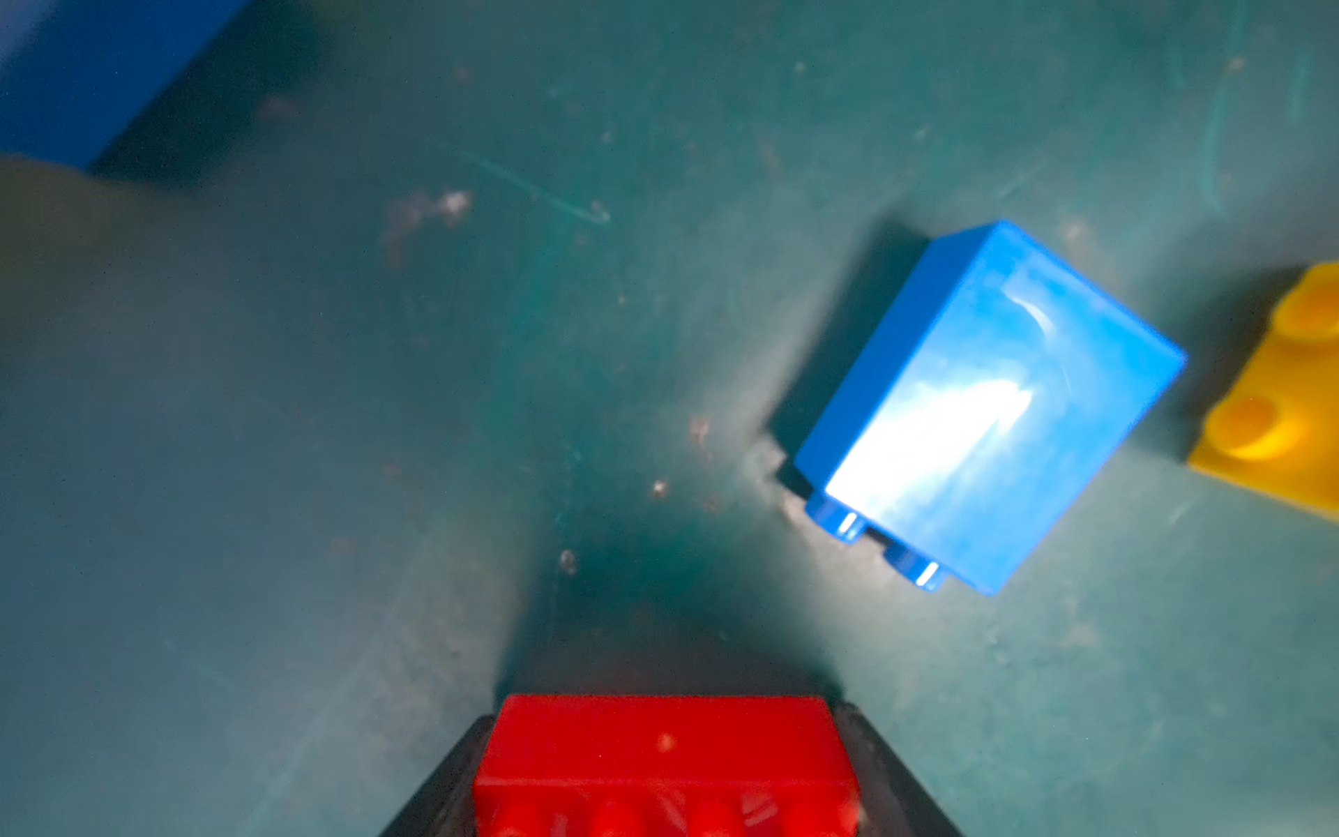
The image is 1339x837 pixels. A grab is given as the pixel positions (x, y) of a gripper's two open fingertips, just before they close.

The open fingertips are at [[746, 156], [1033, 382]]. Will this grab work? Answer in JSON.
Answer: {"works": false, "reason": "finger_hits_object"}

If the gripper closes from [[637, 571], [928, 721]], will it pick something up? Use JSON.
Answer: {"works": false, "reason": "misses"}

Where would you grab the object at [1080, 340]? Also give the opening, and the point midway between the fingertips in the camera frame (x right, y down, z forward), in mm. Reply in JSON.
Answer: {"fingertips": [[742, 557], [1204, 289]], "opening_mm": 78, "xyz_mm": [46, -2, 75]}

